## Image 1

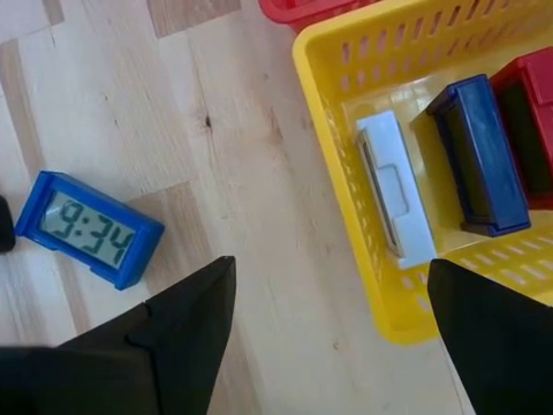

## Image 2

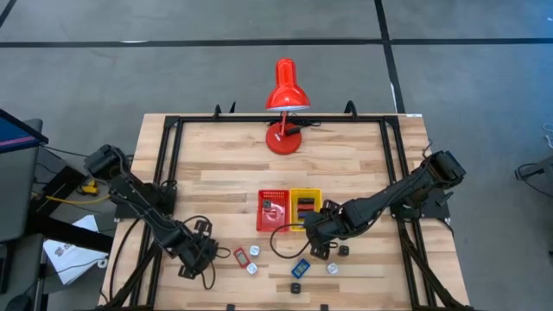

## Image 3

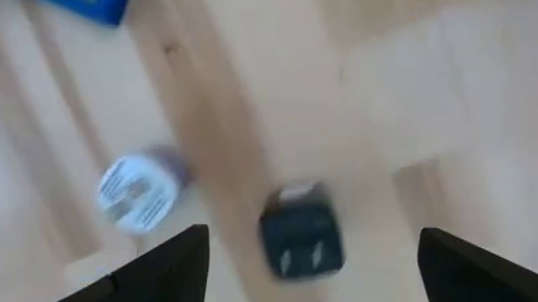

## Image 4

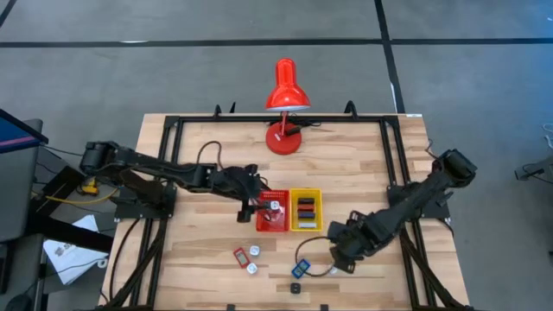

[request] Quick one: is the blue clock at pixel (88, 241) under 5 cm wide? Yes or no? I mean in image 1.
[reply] Yes
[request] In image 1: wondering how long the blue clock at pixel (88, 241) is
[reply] Looks like 6.4 cm.
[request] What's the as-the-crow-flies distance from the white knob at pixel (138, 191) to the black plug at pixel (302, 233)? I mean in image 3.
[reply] I'd say 6.9 cm.
